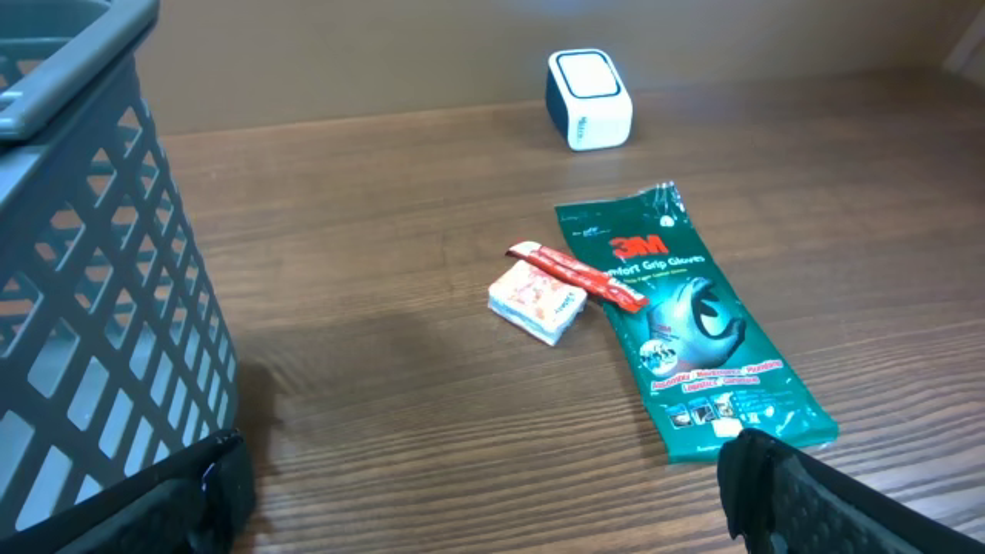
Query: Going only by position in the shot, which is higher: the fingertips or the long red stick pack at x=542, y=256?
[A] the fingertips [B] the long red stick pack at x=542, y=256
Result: B
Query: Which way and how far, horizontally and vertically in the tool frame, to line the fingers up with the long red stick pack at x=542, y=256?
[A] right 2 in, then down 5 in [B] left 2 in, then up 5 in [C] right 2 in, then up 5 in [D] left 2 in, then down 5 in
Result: A
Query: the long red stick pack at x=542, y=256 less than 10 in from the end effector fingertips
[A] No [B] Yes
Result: A
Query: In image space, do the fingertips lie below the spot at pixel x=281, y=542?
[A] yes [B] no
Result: B
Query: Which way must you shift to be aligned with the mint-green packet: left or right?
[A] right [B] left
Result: A
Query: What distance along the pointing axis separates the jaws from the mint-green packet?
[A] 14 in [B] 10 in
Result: B
